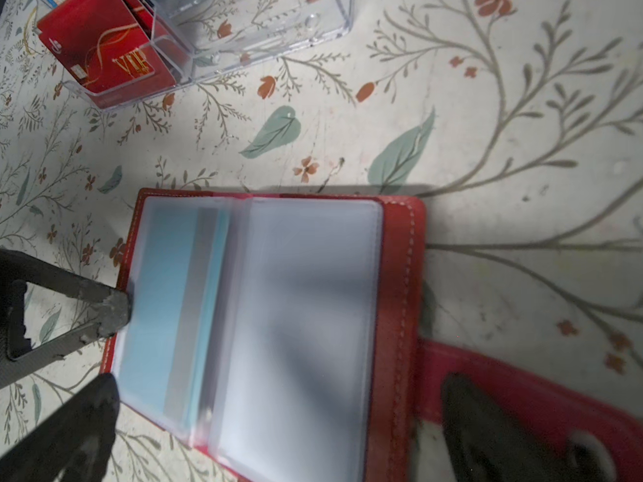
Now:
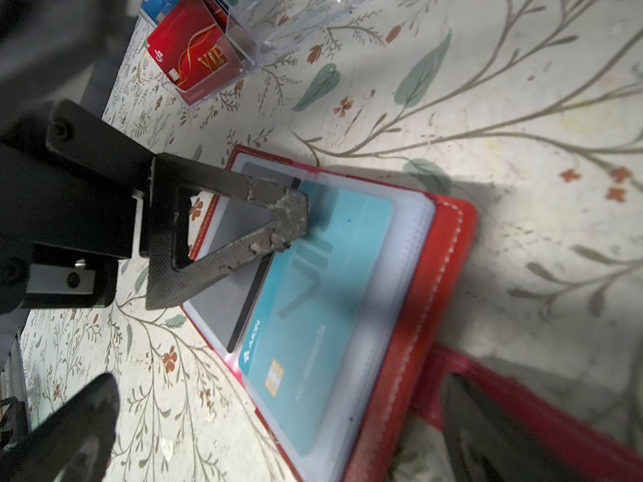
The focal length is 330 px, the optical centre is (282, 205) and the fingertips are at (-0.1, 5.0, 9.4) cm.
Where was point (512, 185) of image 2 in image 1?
[505, 322]
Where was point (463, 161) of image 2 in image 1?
[449, 278]
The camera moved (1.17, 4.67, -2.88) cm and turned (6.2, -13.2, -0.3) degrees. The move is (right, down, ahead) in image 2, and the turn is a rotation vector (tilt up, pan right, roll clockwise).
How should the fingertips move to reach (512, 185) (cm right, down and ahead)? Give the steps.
In image 1: (505, 322)
Lens distortion: small
With the camera's turn undone = (505, 322) rotated by (-6.2, 13.2, 0.3) degrees = (656, 399)
Parallax in y = 399 − 185 = 214 px
Pixels from centre = 399 − 205 = 194 px
Depth = (focal length × move down − pixels from centre × move ahead) / parallax = (330 × 4.67 − 194 × (-2.88)) / 214 = (1541.1 − (-558.72)) / 214 = 2099.82 / 214 = 9.8 cm
Right of the camera = (x − centre x) × depth / focal length = (512 − 282) × 9.8 / 330 = 6.8 cm
Down from the camera = (y − centre y) × depth / focal length = (185 − 205) × 9.8 / 330 = -0.6 cm
From the fingertips = (right, down, depth) − fingertips = (6.8, -0.6, 9.8) − (-0.1, 5.0, 9.4) = (6.9, -5.6, 0.4) cm
Between the fingers? no
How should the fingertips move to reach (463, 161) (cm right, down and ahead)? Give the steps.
In image 1: (449, 278)
Lens distortion: small
With the camera's turn undone = (449, 278) rotated by (-6.2, 13.2, 0.3) degrees = (567, 334)
Parallax in y = 334 − 161 = 173 px
Pixels from centre = 334 − 205 = 129 px
Depth = (focal length × move down − pixels from centre × move ahead) / parallax = (330 × 4.67 − 129 × (-2.88)) / 173 = (1541.1 − (-371.52)) / 173 = 1912.62 / 173 = 11.1 cm
Right of the camera = (x − centre x) × depth / focal length = (463 − 282) × 11.1 / 330 = 6.1 cm
Down from the camera = (y − centre y) × depth / focal length = (161 − 205) × 11.1 / 330 = -1.5 cm
From the fingertips = (right, down, depth) − fingertips = (6.1, -1.5, 11.1) − (-0.1, 5.0, 9.4) = (6.2, -6.5, 1.7) cm
Between the fingers? no
